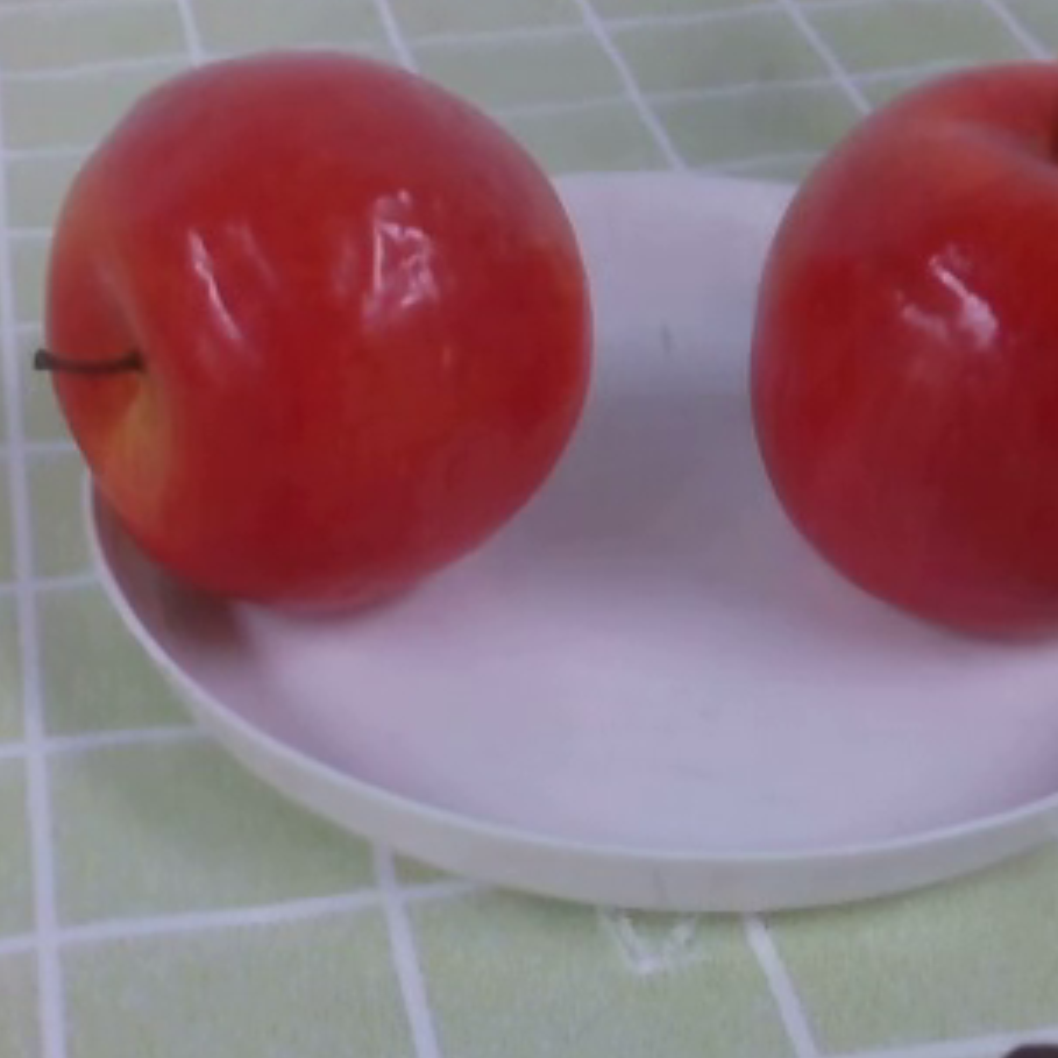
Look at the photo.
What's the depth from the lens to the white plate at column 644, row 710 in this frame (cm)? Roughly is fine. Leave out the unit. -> 32
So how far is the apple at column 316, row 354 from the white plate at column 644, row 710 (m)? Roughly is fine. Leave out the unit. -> 0.08
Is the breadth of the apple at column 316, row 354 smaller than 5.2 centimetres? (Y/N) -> N
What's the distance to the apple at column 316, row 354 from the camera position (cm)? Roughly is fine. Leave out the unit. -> 28
